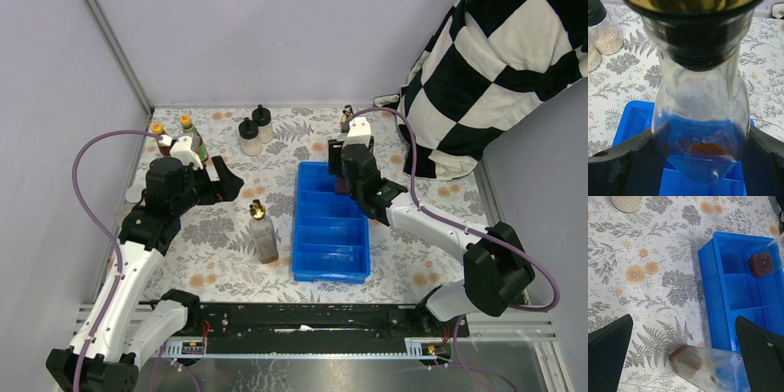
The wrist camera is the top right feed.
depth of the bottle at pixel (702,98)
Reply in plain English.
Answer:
The camera is separated from the bottle at pixel (702,98) by 7.9cm.
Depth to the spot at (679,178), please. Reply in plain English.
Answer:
The z-distance from the camera to the spot at (679,178) is 30.6cm.
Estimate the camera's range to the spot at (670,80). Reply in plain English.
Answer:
The estimated depth of the spot at (670,80) from the camera is 7.6cm.
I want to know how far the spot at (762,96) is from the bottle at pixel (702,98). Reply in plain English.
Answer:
As the crow flies, the spot at (762,96) to the bottle at pixel (702,98) is 31.9cm.
